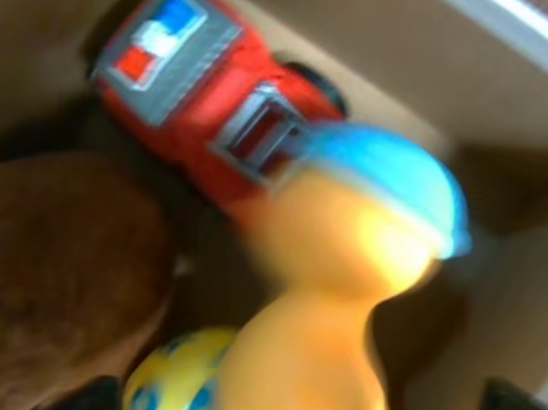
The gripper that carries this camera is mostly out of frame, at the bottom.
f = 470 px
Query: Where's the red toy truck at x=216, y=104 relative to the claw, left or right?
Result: left
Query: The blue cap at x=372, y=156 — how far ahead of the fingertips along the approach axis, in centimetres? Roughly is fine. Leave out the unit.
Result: 5
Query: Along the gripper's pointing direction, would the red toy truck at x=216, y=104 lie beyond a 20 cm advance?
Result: Nope.
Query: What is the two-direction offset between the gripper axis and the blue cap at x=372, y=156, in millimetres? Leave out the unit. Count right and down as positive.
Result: (21, -38)
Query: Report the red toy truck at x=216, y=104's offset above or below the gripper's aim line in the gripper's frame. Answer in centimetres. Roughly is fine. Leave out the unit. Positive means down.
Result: -4
